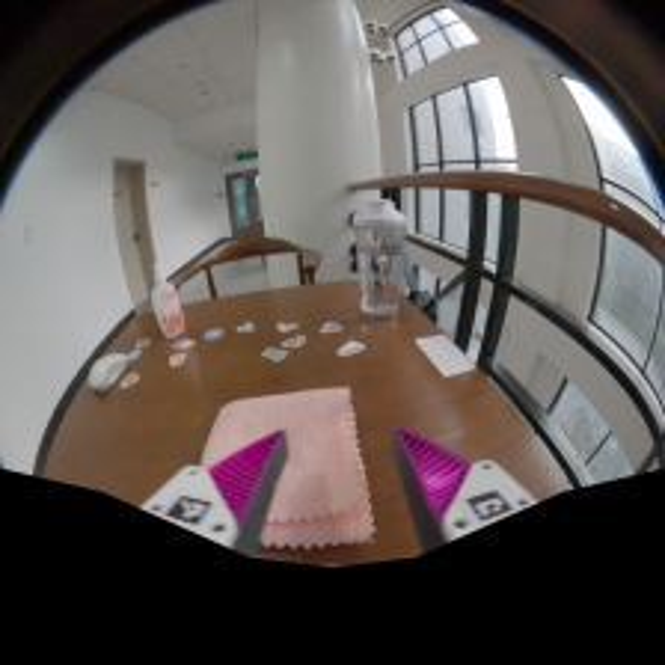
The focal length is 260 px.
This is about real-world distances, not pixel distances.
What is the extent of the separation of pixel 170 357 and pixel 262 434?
0.28 metres

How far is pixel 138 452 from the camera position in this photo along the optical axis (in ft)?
0.70

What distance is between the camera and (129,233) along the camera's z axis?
8.106 feet

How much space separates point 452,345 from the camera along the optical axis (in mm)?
379

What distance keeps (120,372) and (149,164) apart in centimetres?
413.2

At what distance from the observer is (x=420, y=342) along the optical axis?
39.2 centimetres

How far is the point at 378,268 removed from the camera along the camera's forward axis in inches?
16.01

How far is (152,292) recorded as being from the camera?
1.332ft

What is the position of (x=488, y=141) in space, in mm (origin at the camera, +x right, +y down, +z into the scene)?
(2674, -3284, 2858)

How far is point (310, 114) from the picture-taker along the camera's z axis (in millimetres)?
1110

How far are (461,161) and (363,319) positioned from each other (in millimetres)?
5114

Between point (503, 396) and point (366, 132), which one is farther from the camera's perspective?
point (366, 132)

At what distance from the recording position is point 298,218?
144.9 cm

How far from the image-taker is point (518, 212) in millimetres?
354

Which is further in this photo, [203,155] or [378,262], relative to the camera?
[203,155]

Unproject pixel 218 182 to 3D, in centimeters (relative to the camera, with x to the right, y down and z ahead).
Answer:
(-325.8, -423.2, 594.5)

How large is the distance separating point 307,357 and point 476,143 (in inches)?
199.63

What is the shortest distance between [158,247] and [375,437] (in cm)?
410.0

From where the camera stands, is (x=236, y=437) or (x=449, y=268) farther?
(x=449, y=268)

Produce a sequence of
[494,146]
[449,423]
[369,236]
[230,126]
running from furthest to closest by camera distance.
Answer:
[230,126] → [494,146] → [369,236] → [449,423]

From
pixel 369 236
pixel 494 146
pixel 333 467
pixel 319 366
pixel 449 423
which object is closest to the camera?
pixel 333 467

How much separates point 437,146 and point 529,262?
3648mm

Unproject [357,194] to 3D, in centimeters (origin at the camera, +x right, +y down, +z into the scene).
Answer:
(14.5, -80.5, 137.2)
